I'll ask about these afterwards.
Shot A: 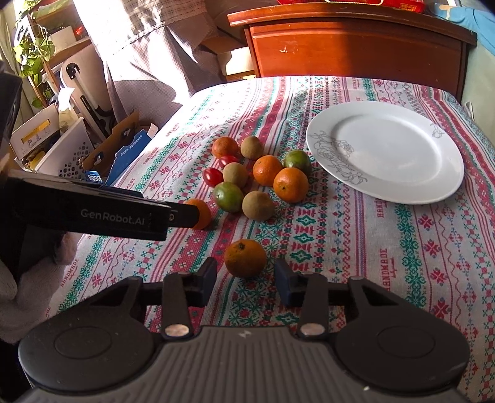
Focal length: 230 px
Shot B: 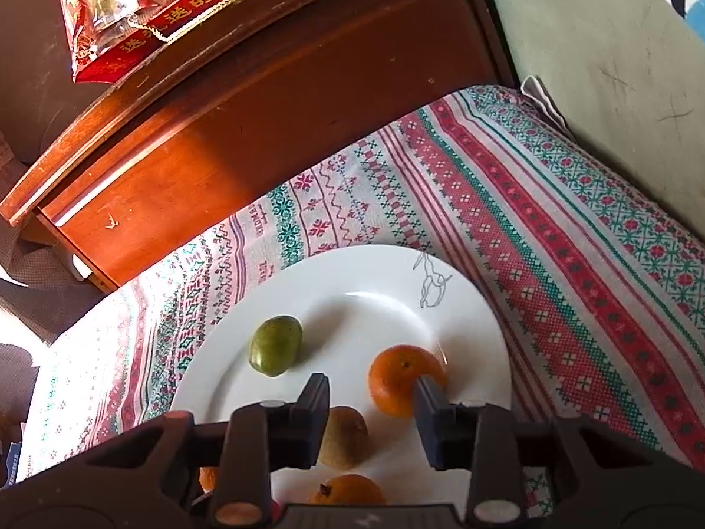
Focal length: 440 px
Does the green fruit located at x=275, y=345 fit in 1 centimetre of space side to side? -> Nope
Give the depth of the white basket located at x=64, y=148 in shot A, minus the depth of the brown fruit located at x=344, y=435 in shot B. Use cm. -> 33.8 centimetres
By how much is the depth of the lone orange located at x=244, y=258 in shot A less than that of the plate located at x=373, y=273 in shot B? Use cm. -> 9.0 centimetres
